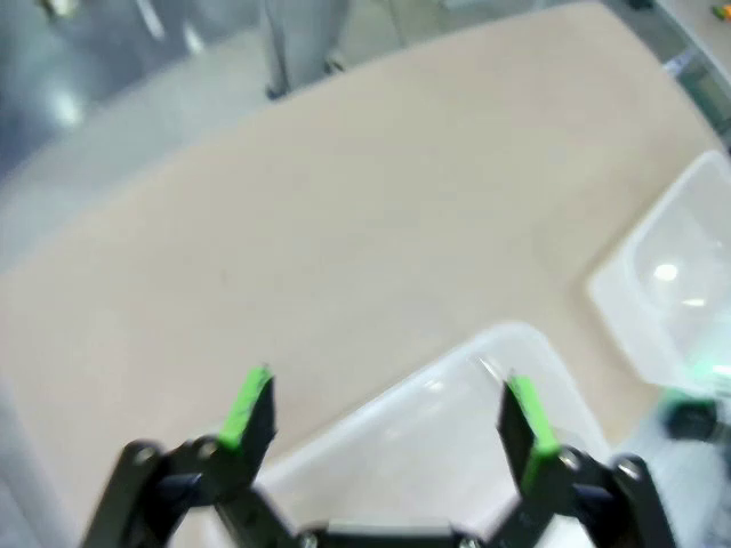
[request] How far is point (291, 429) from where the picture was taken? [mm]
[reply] roughly 390 mm
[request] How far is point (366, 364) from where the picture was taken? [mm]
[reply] roughly 414 mm
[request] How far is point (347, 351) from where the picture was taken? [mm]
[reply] roughly 416 mm
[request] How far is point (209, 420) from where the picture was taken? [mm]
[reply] roughly 383 mm
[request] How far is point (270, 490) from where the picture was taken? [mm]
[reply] roughly 371 mm
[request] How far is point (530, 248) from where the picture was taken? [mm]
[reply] roughly 465 mm
